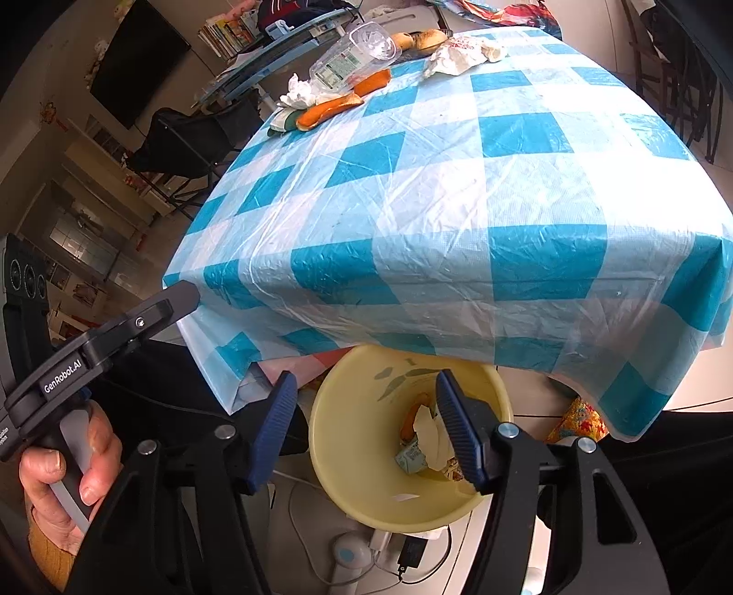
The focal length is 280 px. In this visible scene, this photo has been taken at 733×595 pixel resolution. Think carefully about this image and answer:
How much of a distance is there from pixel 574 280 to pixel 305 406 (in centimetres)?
43.7

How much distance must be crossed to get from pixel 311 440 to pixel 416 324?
0.192 meters

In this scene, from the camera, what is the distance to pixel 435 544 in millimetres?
340

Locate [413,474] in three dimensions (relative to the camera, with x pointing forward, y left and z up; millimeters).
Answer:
(402, -79, -277)

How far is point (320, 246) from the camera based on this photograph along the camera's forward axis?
0.152 metres

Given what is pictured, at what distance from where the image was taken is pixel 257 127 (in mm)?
962

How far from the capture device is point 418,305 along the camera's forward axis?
6.35 inches

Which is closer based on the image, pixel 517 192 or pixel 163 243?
pixel 517 192

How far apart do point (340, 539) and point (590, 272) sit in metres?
0.575

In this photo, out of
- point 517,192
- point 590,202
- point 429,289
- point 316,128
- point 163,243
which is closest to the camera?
point 590,202

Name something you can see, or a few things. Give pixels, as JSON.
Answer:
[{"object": "power strip", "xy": [411, 551]}]

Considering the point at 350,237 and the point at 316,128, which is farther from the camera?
the point at 316,128

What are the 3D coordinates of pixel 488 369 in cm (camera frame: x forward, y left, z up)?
(24.3, -11.4, -5.9)

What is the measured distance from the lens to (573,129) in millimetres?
108

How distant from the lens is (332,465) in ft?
0.946

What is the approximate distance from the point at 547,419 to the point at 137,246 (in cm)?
402.4

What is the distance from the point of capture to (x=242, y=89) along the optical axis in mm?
926

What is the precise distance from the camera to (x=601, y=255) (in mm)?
86
